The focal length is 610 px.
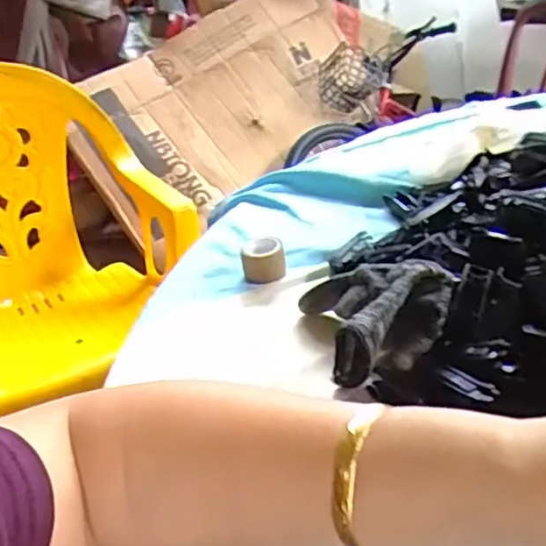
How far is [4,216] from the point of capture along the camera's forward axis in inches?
53.85

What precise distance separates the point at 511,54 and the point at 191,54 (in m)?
1.184

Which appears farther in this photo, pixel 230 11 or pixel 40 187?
pixel 230 11

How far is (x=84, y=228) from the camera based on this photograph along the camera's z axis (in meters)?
2.707

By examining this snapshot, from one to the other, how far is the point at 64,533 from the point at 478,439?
0.588 ft

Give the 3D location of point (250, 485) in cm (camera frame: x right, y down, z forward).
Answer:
(-0.9, 8.2, 23.6)

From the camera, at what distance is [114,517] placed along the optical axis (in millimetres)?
262

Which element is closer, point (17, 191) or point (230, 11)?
point (17, 191)

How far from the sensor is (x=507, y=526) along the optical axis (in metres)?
0.188

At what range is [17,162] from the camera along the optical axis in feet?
4.422

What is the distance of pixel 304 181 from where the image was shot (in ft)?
2.076

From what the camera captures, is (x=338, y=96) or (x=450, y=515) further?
(x=338, y=96)

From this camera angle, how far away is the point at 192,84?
2.393 metres

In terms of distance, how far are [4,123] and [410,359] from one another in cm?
126.0

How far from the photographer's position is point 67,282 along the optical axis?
1.378 metres

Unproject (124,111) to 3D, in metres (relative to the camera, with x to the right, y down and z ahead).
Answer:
(-0.546, -0.595, 2.241)

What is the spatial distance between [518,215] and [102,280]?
113.1 centimetres

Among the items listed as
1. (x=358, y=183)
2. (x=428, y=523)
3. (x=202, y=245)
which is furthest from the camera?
(x=358, y=183)

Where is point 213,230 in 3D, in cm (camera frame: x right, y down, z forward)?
(-5.6, -4.0, 57.3)

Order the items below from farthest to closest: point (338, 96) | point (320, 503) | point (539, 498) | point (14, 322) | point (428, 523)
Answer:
1. point (338, 96)
2. point (14, 322)
3. point (320, 503)
4. point (428, 523)
5. point (539, 498)

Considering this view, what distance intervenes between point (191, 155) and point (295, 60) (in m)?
0.554

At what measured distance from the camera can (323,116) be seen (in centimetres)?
223.6

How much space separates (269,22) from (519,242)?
2161 millimetres
